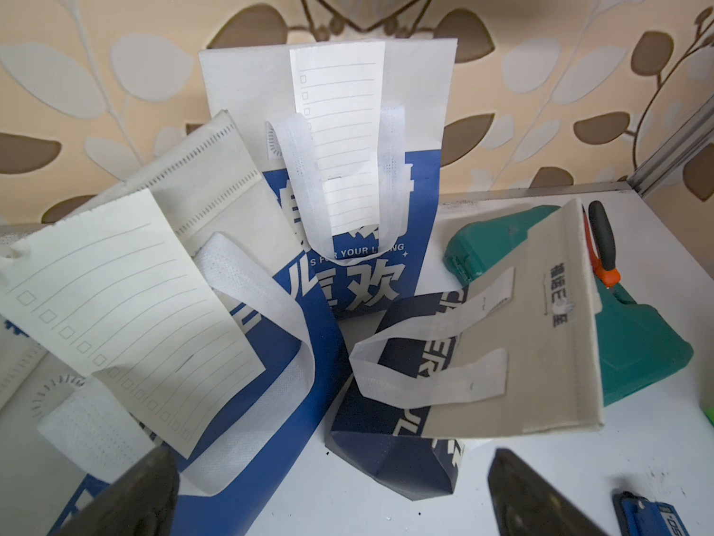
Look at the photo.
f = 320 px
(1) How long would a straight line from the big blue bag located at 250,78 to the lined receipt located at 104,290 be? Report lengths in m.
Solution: 0.162 meters
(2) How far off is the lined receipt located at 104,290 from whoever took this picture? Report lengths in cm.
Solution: 13.1 centimeters
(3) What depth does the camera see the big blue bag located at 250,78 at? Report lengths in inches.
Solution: 8.5 inches
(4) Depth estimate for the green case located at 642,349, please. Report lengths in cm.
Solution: 35.5 centimeters
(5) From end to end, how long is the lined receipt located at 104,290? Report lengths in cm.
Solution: 13.4 centimeters
